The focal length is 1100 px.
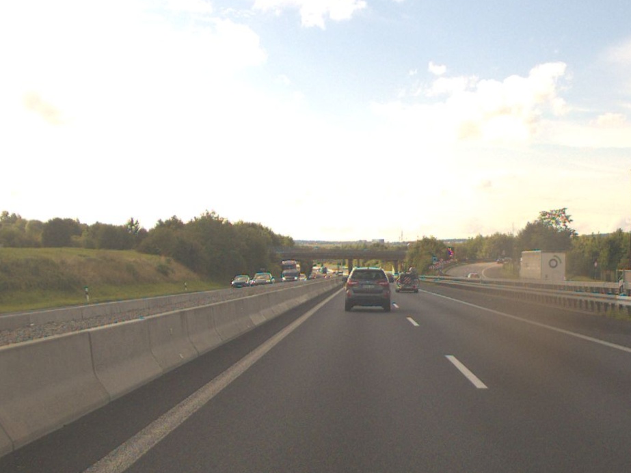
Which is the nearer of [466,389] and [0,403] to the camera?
[0,403]

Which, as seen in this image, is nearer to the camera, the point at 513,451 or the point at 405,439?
the point at 513,451

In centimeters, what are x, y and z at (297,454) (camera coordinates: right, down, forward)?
(-15, 174, 922)

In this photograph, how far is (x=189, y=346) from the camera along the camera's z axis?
19237mm

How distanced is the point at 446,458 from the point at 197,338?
1186 cm

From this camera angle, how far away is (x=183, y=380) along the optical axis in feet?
52.0

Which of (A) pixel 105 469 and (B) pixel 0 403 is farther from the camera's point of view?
(B) pixel 0 403

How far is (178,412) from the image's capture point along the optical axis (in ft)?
39.6

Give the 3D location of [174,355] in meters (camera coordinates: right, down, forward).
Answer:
(-2.22, 1.79, 17.64)

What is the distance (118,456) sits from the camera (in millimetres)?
9275

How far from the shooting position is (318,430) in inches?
419

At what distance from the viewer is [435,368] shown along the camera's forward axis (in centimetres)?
1761

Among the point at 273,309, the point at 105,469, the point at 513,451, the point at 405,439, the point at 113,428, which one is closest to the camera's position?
the point at 105,469

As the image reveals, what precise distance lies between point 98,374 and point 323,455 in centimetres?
438

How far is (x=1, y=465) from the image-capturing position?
881 cm

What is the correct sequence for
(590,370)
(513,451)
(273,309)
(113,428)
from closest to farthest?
(513,451) → (113,428) → (590,370) → (273,309)

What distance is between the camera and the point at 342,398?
13.4 meters

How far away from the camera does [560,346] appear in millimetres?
22956

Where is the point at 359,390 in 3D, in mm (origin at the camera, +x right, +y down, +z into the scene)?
(581, 1930, 14442)

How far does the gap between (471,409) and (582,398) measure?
2133 millimetres

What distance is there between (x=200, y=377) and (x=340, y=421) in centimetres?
514

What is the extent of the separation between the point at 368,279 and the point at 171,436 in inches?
1276

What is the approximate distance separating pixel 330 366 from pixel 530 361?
3653 mm
